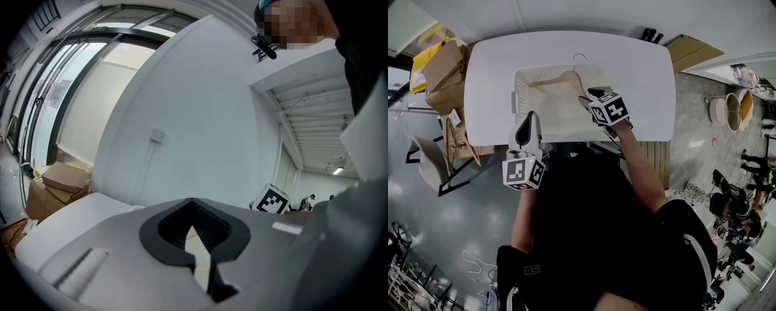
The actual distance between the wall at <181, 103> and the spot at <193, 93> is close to 15.1 centimetres.
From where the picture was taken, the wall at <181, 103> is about 67.6 centimetres away.
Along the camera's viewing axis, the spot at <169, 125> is 65.4 centimetres out.
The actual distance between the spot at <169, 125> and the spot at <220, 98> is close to 58.9 centimetres.
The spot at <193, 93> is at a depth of 70.7 centimetres.
